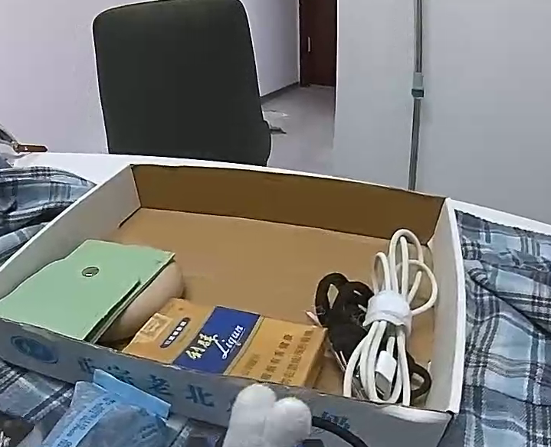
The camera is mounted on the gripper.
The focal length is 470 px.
What's the camera's distance to the spot at [266, 268]? [millimetres] Format: JSON Answer: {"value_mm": 295}
Say the depth of the spot at [453, 24]. [millimetres] Format: JSON Answer: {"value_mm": 1146}
What's the straight distance from the spot at [132, 96] over to the spot at [453, 24]? [millimetres] Format: JSON Answer: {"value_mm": 850}
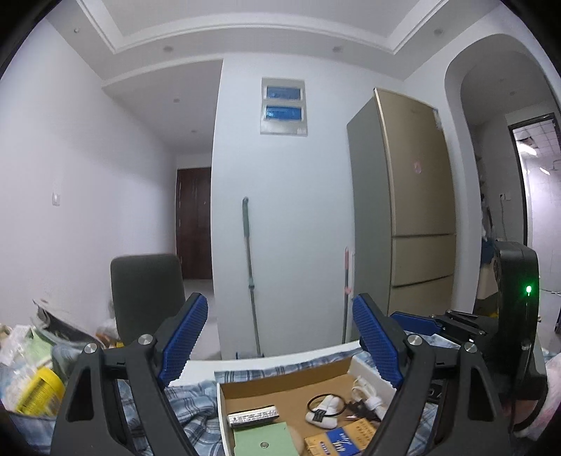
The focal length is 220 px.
What's the camera's distance to the spot at [278, 232]? [millimetres] Format: JSON Answer: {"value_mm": 1377}
Say the depth of the spot at [287, 90]. [millimetres] Format: JSON Answer: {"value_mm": 1338}
What's the straight distance from the spot at [278, 232] over to the spot at [330, 57]? [millimetres] Format: JSON Answer: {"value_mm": 1591}
